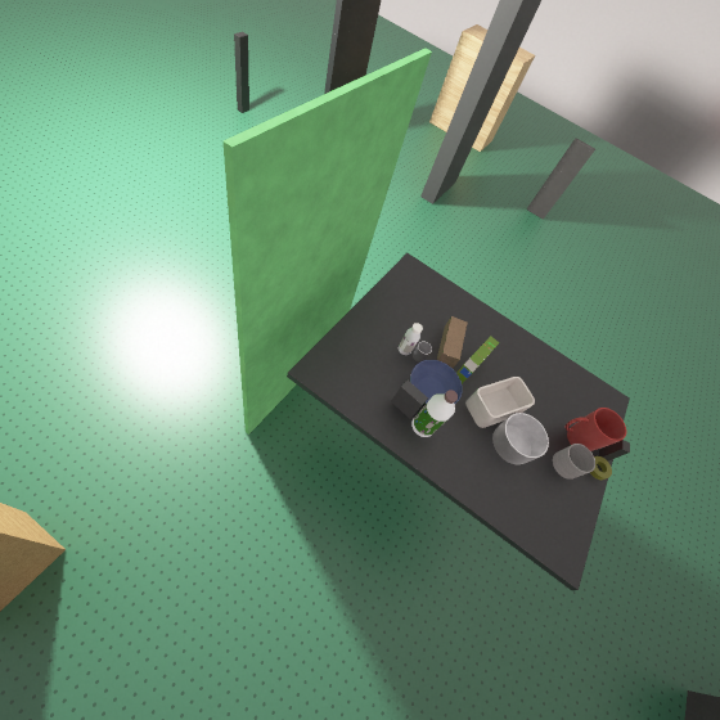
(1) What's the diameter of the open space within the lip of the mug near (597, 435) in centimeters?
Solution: 9.1 cm.
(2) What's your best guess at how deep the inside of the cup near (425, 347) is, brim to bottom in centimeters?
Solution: 4.5 cm.
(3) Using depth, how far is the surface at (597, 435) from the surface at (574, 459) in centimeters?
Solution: 11.3 cm.
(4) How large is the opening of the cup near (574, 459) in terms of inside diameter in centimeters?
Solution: 7.6 cm.
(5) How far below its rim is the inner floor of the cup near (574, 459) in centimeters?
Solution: 6.8 cm.
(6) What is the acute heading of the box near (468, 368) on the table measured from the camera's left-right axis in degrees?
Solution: 48°.
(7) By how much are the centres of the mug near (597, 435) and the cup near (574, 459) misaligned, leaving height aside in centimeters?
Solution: 11.4 cm.
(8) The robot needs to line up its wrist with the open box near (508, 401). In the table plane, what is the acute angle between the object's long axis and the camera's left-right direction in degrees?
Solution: 23°.
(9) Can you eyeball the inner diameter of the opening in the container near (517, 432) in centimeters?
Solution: 12.3 cm.
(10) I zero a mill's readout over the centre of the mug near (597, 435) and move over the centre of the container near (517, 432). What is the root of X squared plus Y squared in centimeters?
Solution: 23.8 cm.
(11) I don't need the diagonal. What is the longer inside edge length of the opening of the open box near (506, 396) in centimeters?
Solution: 15.9 cm.
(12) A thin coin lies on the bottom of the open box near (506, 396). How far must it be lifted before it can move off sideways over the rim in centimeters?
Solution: 7.0 cm.
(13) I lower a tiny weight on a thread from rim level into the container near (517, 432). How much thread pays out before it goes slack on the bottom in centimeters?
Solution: 7.2 cm.
